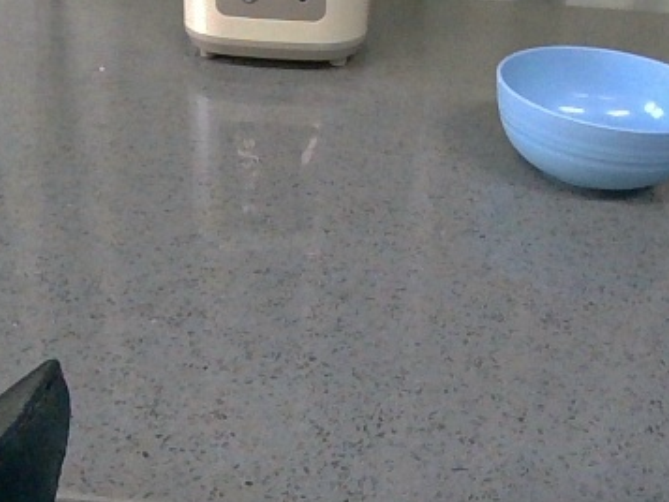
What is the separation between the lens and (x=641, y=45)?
0.71 metres

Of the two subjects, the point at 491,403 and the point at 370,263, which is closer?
the point at 491,403

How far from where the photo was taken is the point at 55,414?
3.69 inches

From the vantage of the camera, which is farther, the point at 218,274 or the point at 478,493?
the point at 218,274

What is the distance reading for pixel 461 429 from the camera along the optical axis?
0.29 meters

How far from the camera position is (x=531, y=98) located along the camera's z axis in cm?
50.0

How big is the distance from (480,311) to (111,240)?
191 millimetres

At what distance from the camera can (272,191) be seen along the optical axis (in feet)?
1.43

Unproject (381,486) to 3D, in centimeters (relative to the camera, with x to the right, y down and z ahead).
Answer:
(1.7, 8.4, 27.0)

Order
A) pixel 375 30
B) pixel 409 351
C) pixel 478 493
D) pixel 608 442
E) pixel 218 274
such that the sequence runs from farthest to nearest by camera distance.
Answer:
pixel 375 30 → pixel 218 274 → pixel 409 351 → pixel 608 442 → pixel 478 493

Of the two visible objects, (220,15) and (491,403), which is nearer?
(491,403)

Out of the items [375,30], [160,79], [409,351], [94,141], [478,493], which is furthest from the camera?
[375,30]

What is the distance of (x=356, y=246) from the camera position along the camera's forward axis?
0.40 m

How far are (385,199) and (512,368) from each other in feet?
0.48

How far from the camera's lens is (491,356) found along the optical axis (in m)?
0.33

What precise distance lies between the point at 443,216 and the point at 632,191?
0.411ft

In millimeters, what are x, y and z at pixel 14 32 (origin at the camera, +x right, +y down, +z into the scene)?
(-287, -195, 651)

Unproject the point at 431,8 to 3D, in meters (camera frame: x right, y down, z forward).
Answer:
(0.101, -0.252, 0.773)

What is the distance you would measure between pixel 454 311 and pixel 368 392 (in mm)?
70

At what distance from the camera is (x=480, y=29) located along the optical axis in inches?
28.65

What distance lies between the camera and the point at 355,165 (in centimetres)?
47.0

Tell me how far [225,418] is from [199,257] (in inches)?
4.36

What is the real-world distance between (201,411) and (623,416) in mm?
168
